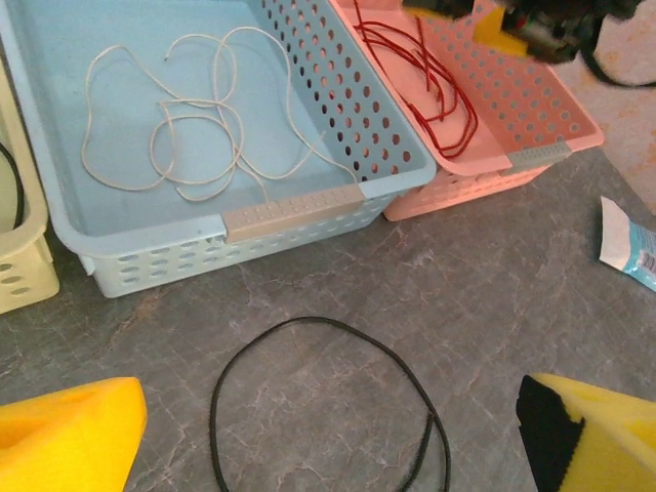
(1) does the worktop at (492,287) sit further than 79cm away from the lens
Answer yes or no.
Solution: No
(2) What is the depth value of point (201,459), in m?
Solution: 0.210m
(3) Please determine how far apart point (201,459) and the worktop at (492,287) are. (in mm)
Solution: 253mm
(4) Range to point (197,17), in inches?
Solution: 14.3in
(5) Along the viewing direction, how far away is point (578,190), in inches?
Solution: 17.7in
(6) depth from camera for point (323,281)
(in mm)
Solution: 284mm
